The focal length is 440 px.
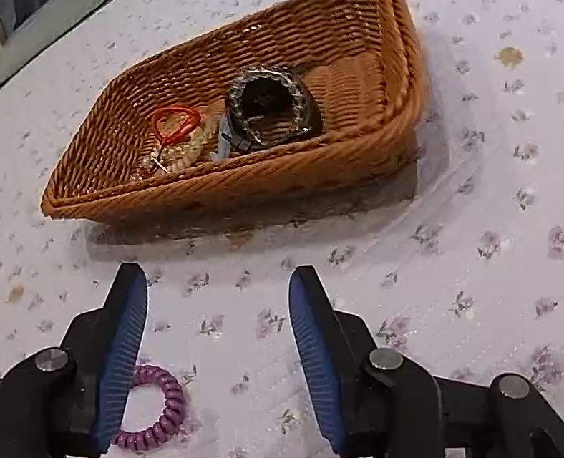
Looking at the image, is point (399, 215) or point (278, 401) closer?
point (278, 401)

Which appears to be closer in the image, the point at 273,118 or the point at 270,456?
the point at 270,456

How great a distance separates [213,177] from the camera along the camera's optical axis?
0.230m

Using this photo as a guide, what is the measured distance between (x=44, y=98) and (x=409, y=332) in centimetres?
71.4

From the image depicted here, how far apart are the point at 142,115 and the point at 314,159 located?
0.868ft

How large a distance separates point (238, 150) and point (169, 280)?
0.097 metres

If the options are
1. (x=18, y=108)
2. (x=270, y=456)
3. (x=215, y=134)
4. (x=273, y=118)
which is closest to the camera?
(x=270, y=456)

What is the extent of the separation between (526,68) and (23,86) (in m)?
0.916

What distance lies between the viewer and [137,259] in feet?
1.000

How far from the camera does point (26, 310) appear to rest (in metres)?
0.313

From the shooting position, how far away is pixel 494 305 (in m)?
0.180

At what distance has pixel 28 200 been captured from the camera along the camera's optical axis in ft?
1.431

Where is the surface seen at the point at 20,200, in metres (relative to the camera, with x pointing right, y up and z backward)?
(-0.301, 0.026, -0.445)

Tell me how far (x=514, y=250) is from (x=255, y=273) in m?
0.144

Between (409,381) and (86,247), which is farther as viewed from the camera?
(86,247)

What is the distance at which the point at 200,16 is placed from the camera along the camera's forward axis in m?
0.567

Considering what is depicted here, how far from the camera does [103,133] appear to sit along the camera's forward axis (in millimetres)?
369

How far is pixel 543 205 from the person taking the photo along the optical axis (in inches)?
7.67

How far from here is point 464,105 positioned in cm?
25.9

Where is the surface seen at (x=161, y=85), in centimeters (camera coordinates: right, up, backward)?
(-11.5, 13.8, -39.7)

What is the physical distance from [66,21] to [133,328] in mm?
1429

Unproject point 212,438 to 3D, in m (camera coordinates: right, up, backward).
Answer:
(-0.030, -0.105, -0.199)

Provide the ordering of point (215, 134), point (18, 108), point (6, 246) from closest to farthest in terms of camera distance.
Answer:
point (215, 134)
point (6, 246)
point (18, 108)
